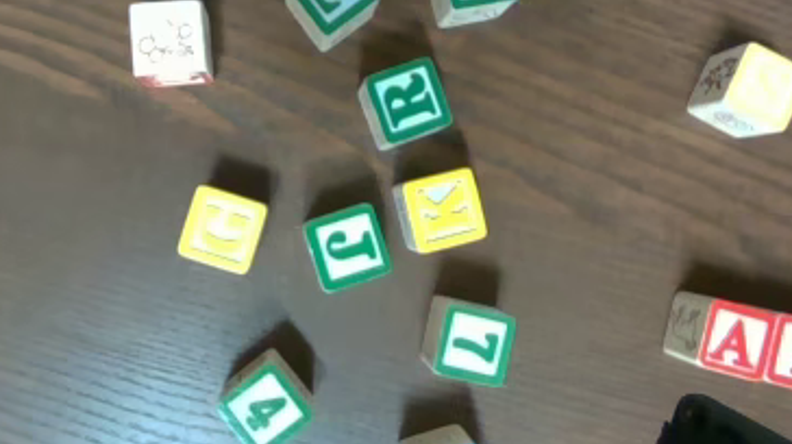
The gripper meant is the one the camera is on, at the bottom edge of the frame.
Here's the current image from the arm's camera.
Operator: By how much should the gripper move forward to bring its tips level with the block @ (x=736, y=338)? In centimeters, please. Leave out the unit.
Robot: 16.8
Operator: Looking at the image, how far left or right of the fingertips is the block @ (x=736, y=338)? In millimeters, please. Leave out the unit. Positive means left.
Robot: -178
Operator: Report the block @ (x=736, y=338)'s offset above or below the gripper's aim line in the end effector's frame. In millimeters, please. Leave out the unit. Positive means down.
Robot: 115
